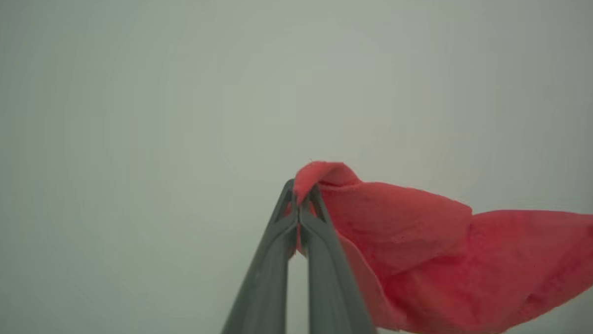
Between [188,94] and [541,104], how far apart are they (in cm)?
68.6

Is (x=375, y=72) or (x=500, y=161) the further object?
(x=500, y=161)

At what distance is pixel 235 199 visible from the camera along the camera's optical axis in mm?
396

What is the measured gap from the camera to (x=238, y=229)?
407mm

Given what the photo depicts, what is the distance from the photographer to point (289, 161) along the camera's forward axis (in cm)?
39.4

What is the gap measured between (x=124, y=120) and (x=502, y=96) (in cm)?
67.7

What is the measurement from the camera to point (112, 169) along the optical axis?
0.367 m

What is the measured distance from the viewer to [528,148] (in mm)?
487

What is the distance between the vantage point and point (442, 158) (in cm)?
42.4

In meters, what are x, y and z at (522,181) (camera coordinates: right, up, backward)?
(0.459, -0.030, -0.482)

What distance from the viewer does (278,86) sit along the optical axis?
0.372 m

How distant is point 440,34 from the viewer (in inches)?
17.19

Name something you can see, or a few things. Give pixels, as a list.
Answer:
- red garment (449, 266)

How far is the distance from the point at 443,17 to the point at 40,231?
0.800m

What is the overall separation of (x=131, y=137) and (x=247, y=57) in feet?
0.700

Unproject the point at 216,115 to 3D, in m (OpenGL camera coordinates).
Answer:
(-0.124, 0.079, -0.369)

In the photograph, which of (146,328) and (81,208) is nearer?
(81,208)

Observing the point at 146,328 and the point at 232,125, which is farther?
the point at 146,328
